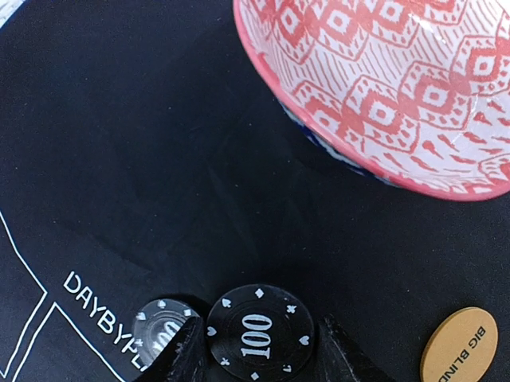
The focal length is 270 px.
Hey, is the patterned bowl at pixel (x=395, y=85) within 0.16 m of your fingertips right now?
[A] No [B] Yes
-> [B]
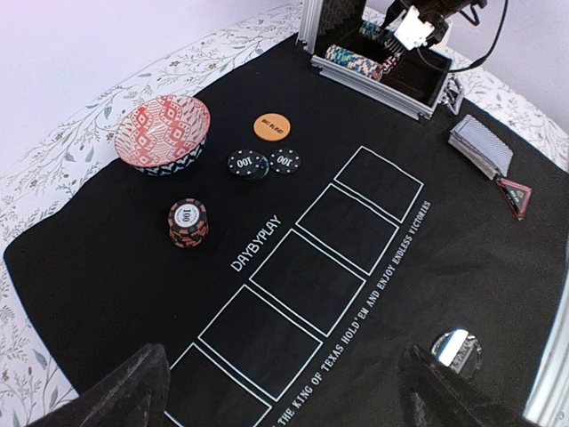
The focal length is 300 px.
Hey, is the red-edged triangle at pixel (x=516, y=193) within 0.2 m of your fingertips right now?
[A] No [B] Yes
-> [A]
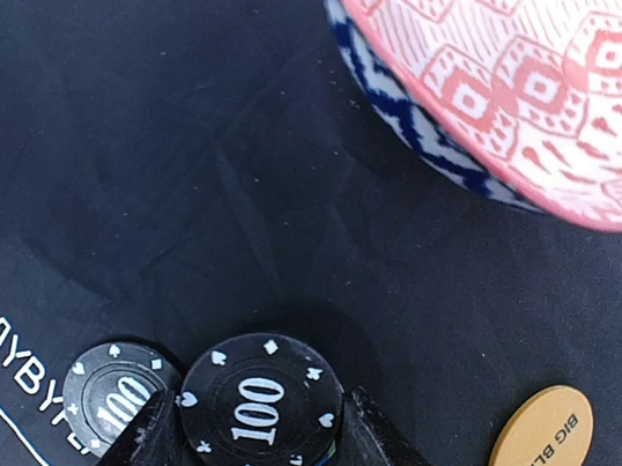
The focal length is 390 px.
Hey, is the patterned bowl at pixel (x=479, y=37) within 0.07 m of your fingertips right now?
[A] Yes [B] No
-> [B]
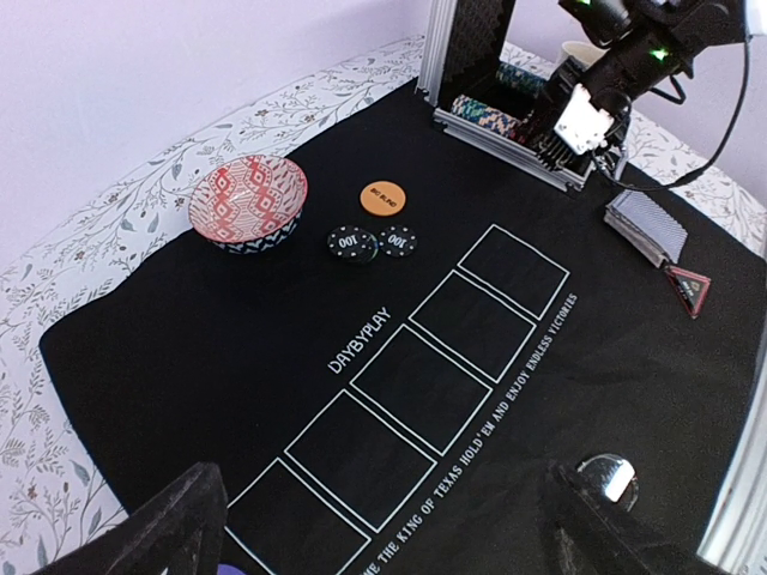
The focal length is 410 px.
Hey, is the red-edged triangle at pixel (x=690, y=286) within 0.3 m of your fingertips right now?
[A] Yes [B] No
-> [B]
